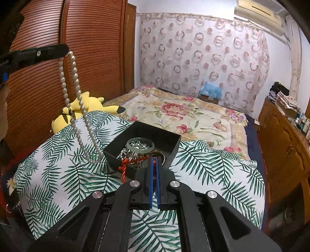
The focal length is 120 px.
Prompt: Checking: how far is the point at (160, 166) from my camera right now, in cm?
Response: About 10.3 centimeters

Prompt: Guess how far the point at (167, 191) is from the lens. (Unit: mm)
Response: About 76 millimeters

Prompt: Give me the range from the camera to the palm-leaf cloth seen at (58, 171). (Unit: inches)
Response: About 9.1 inches

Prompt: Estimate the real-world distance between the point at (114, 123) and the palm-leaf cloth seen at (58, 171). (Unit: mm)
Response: About 250 millimeters

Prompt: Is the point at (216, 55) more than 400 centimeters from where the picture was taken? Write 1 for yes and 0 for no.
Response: 0

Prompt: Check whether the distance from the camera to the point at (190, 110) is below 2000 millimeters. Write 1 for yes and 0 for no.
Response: 1

